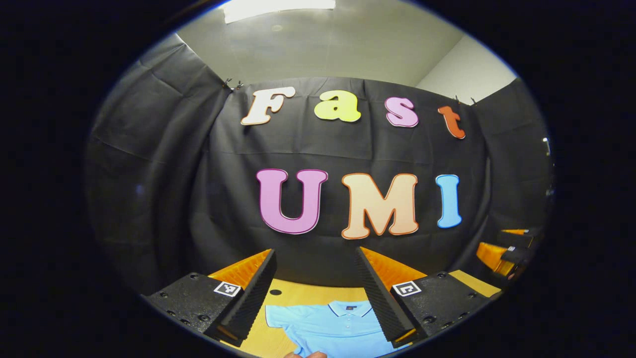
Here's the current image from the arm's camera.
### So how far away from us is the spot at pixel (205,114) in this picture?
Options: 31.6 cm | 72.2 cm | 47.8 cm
72.2 cm

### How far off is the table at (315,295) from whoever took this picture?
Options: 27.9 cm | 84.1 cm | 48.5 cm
48.5 cm

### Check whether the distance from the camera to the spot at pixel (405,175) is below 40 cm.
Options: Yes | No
No

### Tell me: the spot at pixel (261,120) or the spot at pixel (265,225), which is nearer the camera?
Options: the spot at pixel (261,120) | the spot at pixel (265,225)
the spot at pixel (265,225)

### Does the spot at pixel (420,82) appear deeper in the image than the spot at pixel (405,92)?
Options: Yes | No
Yes

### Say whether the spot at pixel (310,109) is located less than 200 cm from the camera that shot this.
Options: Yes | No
Yes

